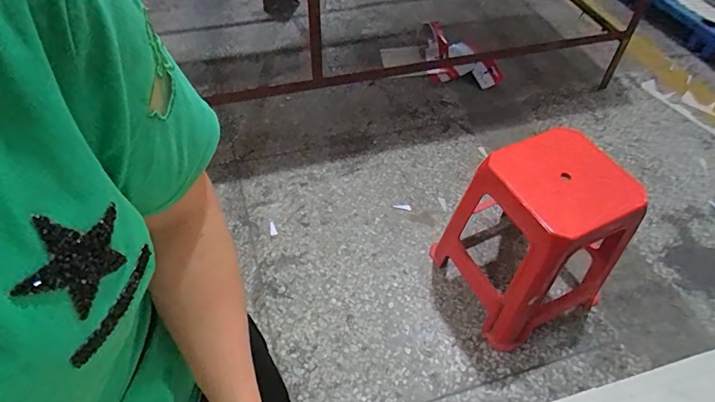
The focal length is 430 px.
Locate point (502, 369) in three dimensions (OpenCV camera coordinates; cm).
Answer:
(40.1, 46.8, 120.0)

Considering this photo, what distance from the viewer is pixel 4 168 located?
162 millimetres

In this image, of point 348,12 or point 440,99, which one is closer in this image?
point 440,99

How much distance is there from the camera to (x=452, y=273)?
1.377 m

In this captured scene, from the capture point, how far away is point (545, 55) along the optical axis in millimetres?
2277

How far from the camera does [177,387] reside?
40.0 cm

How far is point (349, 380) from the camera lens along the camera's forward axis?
1.198 m

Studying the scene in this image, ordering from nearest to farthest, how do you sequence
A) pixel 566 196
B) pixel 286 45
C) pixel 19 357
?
pixel 19 357 → pixel 566 196 → pixel 286 45

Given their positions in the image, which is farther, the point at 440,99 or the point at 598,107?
the point at 440,99

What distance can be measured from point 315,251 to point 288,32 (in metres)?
1.523

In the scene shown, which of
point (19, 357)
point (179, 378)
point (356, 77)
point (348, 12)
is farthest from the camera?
point (348, 12)

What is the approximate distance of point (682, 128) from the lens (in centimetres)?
176.1

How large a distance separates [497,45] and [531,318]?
145.2cm

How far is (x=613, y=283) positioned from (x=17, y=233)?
61.68 inches

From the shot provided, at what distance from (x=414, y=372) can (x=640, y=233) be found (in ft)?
3.002

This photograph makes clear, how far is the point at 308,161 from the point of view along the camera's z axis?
68.99 inches

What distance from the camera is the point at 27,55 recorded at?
0.516 feet

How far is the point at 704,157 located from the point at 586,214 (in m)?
1.163

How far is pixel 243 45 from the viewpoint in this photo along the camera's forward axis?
8.168 ft

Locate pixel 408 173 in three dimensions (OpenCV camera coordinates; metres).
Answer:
(0.199, -0.107, 1.696)

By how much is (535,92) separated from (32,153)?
2074 millimetres

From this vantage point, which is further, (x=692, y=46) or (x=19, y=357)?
(x=692, y=46)

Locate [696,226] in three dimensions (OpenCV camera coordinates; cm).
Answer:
(117.4, 8.7, 150.0)
